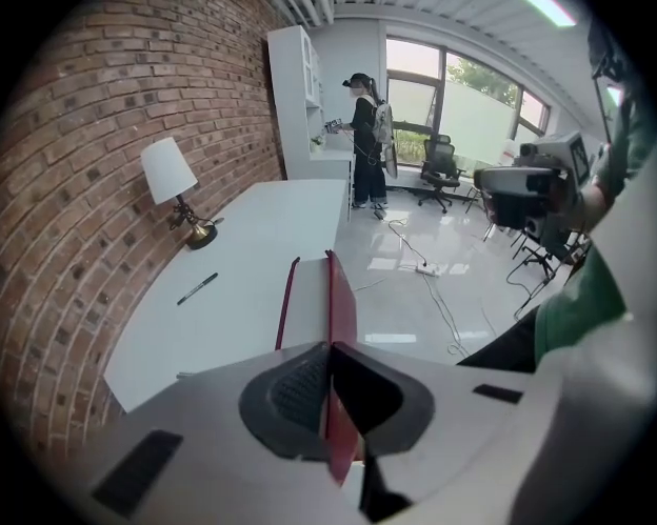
more remote of point (452,190) and point (283,196) - Point (452,190).
range to point (331,204) - 642 millimetres.
depth reading for point (362,156) - 1581 millimetres.
depth of point (232,234) - 534 millimetres.
point (247,195) depth (from camera) - 804 millimetres.
lens-to-point (346,239) distance - 1605 millimetres.
dist point (232,234) to point (247,195) - 399 millimetres.
